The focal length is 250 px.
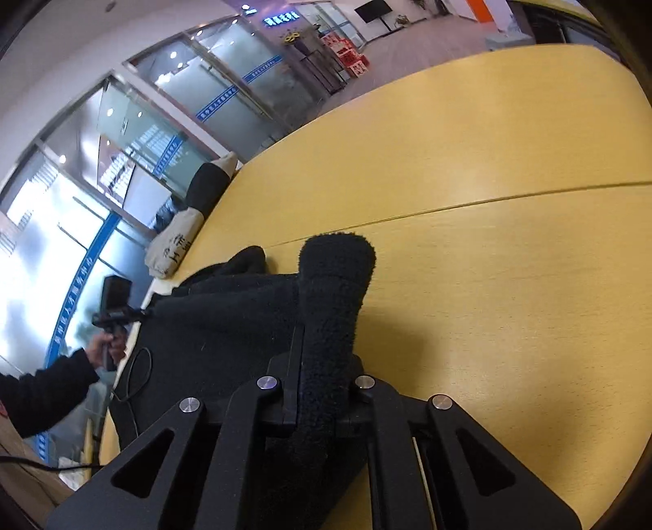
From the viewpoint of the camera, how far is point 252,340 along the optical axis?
20.4 cm

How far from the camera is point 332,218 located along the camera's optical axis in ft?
0.932

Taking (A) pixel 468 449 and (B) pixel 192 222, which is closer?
(A) pixel 468 449

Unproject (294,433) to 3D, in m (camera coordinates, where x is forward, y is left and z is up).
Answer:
(0.066, 0.007, -0.052)

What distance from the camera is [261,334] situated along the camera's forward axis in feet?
0.647

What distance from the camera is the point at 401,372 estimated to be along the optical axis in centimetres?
14.2

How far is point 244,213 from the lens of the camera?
485 millimetres

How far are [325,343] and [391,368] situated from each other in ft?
0.275

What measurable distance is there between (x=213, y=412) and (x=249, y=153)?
3.098 metres

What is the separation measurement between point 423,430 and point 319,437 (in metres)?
0.034

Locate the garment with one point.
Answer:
(228, 318)

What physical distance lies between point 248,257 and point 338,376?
0.829 feet

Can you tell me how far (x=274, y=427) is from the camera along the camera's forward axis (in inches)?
2.55

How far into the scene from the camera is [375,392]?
74 millimetres

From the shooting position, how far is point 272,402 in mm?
73

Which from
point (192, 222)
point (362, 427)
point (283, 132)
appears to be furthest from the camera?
point (283, 132)

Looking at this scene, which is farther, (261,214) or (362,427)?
(261,214)

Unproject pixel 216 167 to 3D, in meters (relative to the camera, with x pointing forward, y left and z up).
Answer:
(0.694, 0.315, 0.313)
